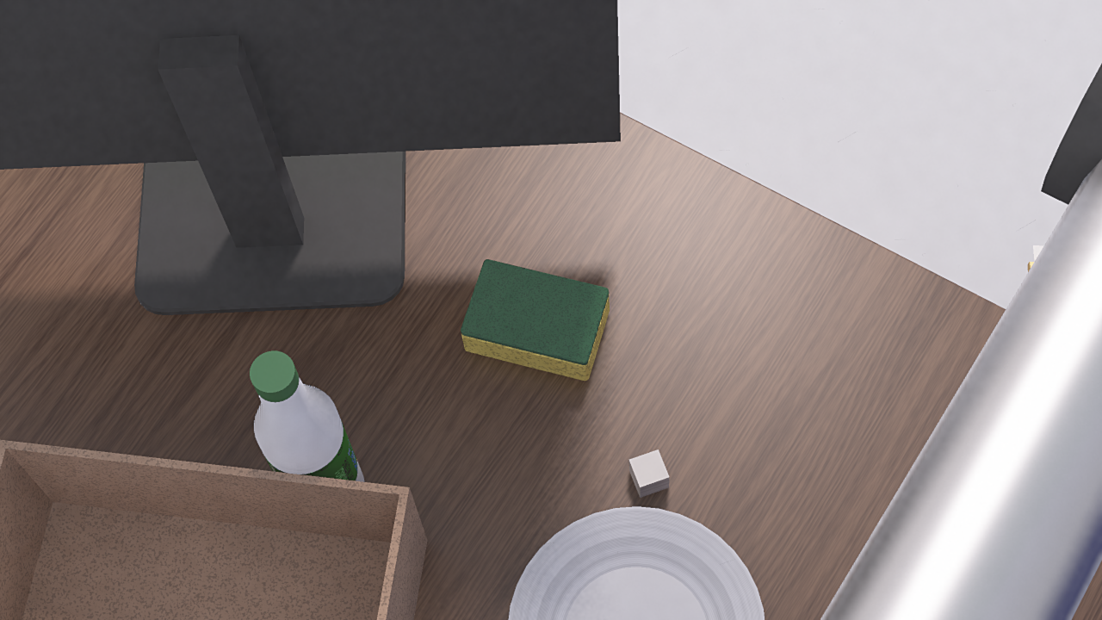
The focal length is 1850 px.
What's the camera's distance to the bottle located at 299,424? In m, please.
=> 1.27
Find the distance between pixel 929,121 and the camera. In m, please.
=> 2.28
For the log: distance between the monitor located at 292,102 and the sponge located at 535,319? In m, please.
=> 0.25
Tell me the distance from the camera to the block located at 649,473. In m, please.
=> 1.40
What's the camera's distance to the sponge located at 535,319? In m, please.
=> 1.44
